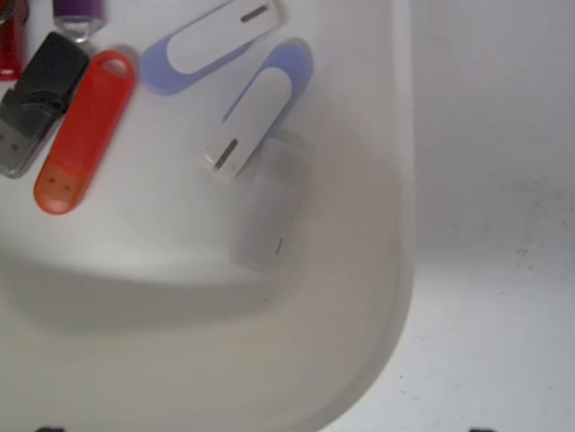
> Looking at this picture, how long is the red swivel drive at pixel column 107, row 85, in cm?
6.5 centimeters or so.
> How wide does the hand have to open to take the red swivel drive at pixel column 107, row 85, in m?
Roughly 0.019 meters.
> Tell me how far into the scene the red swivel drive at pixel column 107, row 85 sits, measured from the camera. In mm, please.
It's roughly 164 millimeters from the lens.
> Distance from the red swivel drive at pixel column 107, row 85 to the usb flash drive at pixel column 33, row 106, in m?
Roughly 0.030 meters.
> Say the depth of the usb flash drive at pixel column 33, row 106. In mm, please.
It's 162 millimeters away.
